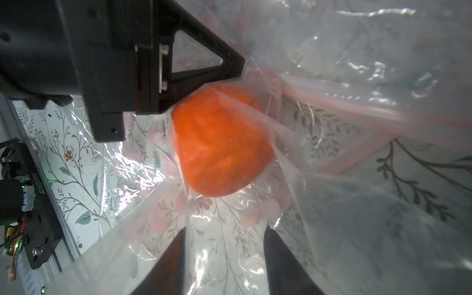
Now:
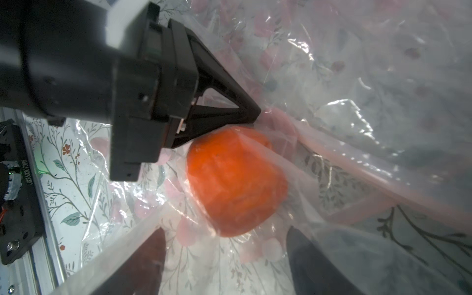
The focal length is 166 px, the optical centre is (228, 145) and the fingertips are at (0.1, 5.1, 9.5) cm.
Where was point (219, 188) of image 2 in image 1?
[199, 146]
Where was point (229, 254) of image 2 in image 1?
[231, 223]
